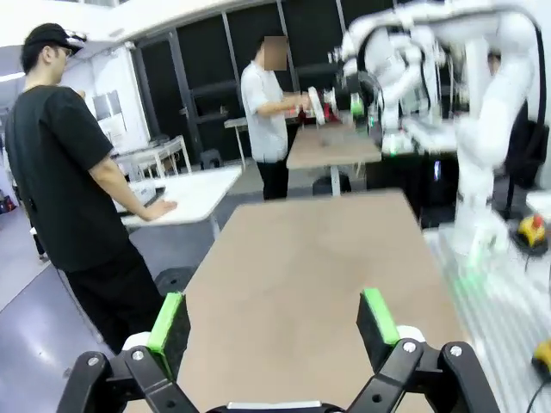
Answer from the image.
What distance separates the spot at pixel (x=196, y=254) from the camera, in feet?
=> 9.2 ft
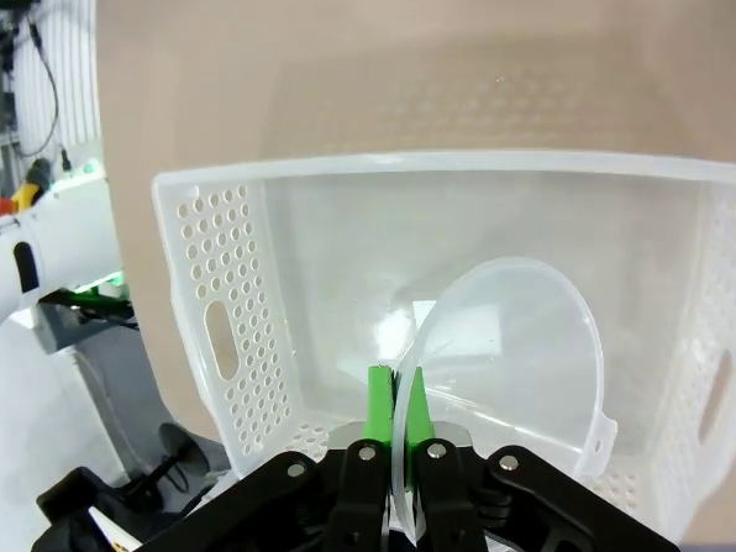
What distance separates the spot at pixel (x=250, y=84) from the camera, in feet?
=> 0.8 ft
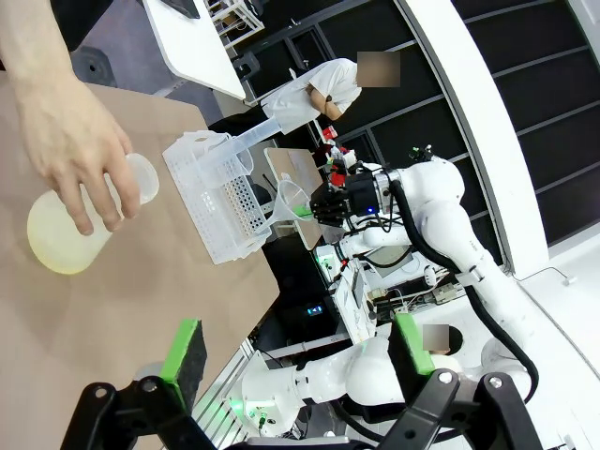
What distance separates the spot at pixel (x=392, y=30) from the camera, in feet?
=> 13.6 ft
